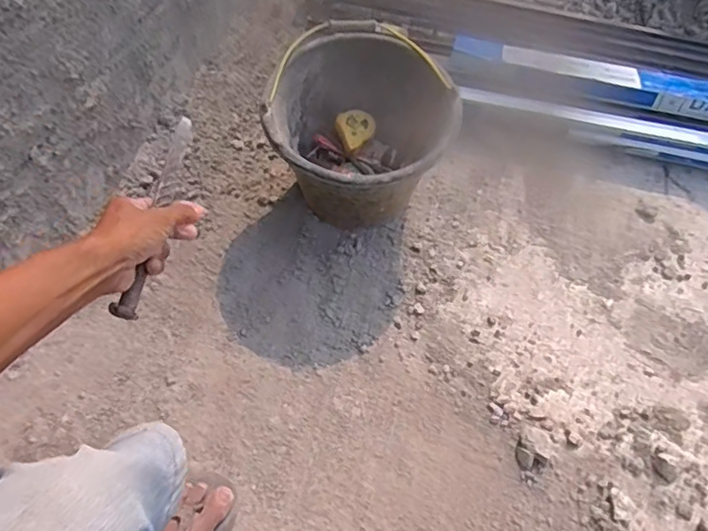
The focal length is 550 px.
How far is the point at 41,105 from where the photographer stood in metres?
0.73

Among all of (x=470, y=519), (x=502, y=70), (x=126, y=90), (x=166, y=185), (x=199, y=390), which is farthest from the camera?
(x=502, y=70)

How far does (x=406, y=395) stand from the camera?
0.80 meters

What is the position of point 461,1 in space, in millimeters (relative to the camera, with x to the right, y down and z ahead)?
(222, -544, 1112)

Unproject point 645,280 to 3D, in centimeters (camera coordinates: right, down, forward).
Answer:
(48.3, 2.5, 90.1)

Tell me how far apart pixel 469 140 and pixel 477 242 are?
0.21 meters

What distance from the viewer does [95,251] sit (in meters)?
0.45

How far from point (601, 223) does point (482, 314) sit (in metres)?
0.29

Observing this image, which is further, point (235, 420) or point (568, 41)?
point (568, 41)

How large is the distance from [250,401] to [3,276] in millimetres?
446

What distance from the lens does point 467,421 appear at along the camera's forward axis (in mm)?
780

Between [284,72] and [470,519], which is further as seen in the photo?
[284,72]

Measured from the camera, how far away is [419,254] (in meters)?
0.92

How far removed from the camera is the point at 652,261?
92.2 centimetres

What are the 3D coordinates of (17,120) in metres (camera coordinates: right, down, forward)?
(-0.431, -0.186, 0.701)

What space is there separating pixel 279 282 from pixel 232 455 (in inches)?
10.69

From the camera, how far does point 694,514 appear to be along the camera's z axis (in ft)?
2.38

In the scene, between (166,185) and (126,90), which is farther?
(126,90)

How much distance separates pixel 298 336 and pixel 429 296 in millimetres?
219

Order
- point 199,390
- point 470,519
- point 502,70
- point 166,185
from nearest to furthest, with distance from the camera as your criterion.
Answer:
point 166,185 → point 470,519 → point 199,390 → point 502,70

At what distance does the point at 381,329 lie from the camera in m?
0.85

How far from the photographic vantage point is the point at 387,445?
76.7 centimetres
